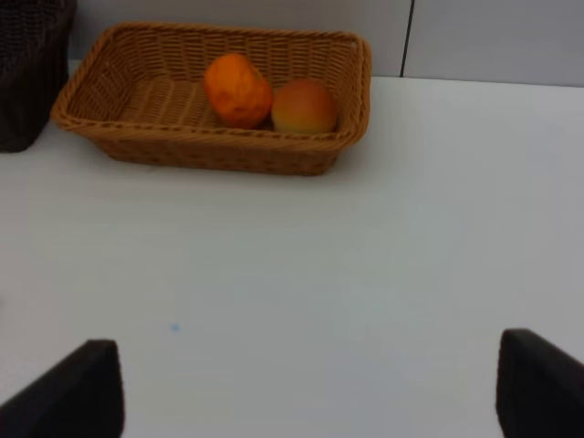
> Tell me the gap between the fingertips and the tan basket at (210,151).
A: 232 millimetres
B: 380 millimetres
B
